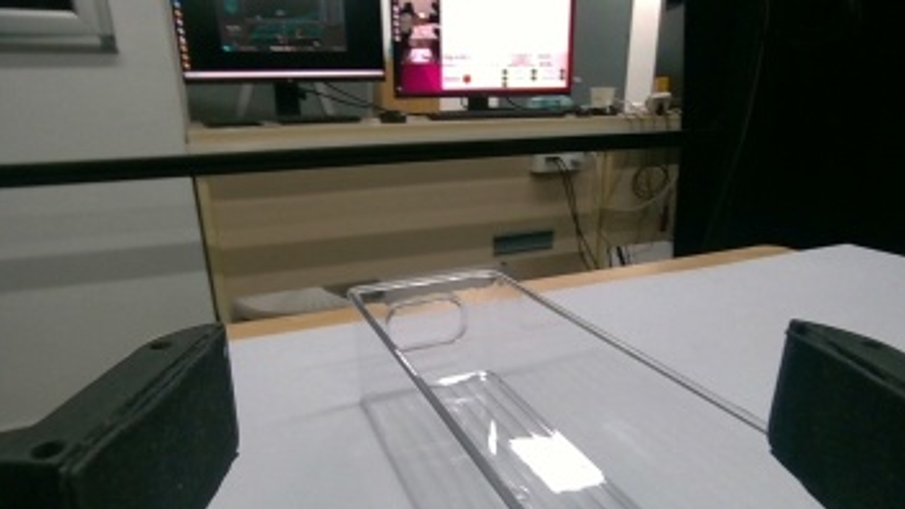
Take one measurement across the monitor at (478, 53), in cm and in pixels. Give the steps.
Actual size ≈ 59.8 cm
Edge pixels: (392, 53), (572, 53)
Size in pixels = 572 − 392 = 180 px
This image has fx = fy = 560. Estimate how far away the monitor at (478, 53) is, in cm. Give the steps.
Distance = focal length × actual size ÷ size in pixels = 560 × 59.8 ÷ 180 = 186.0 cm
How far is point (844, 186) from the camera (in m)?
1.332
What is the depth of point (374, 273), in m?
1.598
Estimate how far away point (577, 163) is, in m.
1.682
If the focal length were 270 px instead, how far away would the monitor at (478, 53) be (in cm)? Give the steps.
Distance = focal length × actual size ÷ size in pixels = 270 × 59.8 ÷ 180 = 89.7 cm
